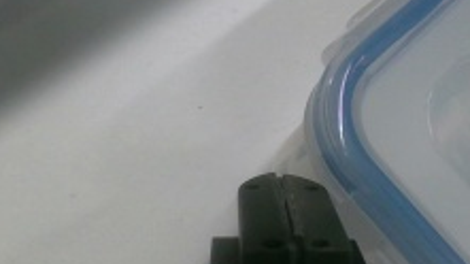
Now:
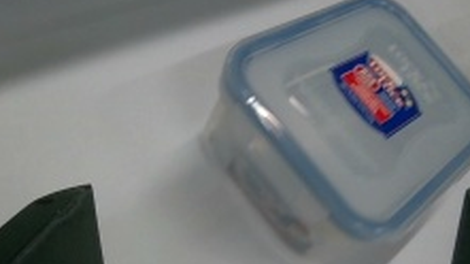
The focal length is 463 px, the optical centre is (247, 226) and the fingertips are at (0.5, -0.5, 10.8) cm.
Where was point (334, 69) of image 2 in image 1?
out of view
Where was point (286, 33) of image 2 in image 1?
[421, 4]
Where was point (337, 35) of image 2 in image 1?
out of view
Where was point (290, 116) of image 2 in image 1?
[451, 205]
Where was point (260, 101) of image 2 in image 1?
[392, 180]
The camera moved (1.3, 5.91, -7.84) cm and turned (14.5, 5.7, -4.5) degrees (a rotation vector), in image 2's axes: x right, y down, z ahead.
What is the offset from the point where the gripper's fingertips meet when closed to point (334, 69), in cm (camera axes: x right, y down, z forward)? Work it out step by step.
In image 1: out of view, so can't triangulate
Depth ≈ 18.5 cm
Right of the camera = (x − centre x) × depth ÷ focal length = (334 − 247) × 18.5 ÷ 463 = 3.5 cm
Down from the camera = (y − centre y) × depth ÷ focal length = (69 − 226) × 18.5 ÷ 463 = -6.3 cm
Offset = (right, down, depth) − fingertips = (3.5, -6.3, 18.5) − (0.5, -0.5, 10.8) = (3.0, -5.8, 7.7) cm
Between the fingers? no
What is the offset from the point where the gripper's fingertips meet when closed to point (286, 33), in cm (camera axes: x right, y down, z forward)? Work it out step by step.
In image 1: (421, 4)
Lens distortion: small
With the camera's turn undone = (421, 4) rotated by (-14.5, -5.7, 4.5) degrees = (370, 150)
Parallax in y = 150 − 33 = 117 px
Pixels from centre = 150 − 226 = -76 px
Depth = (focal length × move down − pixels from centre × move ahead) ÷ parallax = (463 × 5.91 − (-76) × (-7.84)) ÷ 117 = (2736.33 − 595.84) ÷ 117 = 2140.49 ÷ 117 = 18.3 cm
Right of the camera = (x − centre x) × depth ÷ focal length = (286 − 247) × 18.3 ÷ 463 = 1.5 cm
Down from the camera = (y − centre y) × depth ÷ focal length = (33 − 226) × 18.3 ÷ 463 = -7.6 cm
Offset = (right, down, depth) − fingertips = (1.5, -7.6, 18.3) − (0.5, -0.5, 10.8) = (1.0, -7.1, 7.5) cm
Between the fingers? no
